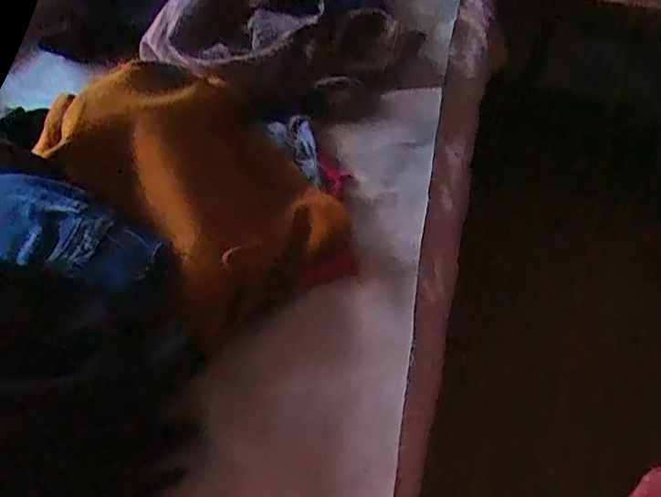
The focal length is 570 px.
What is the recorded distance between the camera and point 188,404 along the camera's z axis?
510 mm

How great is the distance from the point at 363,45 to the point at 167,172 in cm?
59.7

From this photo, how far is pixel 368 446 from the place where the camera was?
21.29 inches

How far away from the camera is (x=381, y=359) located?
602mm

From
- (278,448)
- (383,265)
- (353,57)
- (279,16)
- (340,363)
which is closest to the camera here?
(278,448)

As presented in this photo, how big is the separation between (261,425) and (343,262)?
0.725 ft

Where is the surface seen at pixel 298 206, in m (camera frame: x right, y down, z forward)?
(-0.036, -0.048, 0.640)

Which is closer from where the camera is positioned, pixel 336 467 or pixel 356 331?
pixel 336 467

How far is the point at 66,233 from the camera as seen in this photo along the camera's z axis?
0.475 meters

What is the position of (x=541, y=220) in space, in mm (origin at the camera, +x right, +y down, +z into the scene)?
(152, -20, 410)

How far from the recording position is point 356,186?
737 mm

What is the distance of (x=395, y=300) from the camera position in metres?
0.661

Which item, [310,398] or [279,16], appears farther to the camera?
[279,16]

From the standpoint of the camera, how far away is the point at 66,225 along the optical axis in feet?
1.556

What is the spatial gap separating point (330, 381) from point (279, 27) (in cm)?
52.4

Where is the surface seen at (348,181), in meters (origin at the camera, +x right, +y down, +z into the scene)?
(0.023, -0.087, 0.736)

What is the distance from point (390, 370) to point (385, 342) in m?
0.032

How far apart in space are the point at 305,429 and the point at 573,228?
11.80 inches

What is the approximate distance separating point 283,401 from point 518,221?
0.273m

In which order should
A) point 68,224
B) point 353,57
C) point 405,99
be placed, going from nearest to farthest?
point 68,224 < point 405,99 < point 353,57

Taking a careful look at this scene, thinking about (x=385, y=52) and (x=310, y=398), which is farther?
(x=385, y=52)

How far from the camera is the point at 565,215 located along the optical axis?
392 millimetres

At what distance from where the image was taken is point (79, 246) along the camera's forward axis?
1.570ft
